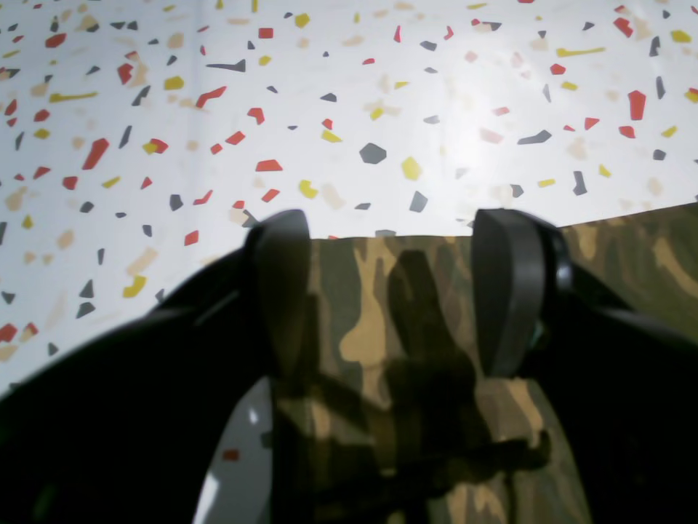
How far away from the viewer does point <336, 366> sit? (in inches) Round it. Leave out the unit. 6
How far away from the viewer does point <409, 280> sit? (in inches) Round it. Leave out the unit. 7
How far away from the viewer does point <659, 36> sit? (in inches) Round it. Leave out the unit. 8
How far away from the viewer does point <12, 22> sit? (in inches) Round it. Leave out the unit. 12
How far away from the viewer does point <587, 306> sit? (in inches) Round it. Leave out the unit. 3
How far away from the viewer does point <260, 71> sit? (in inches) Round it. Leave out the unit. 10
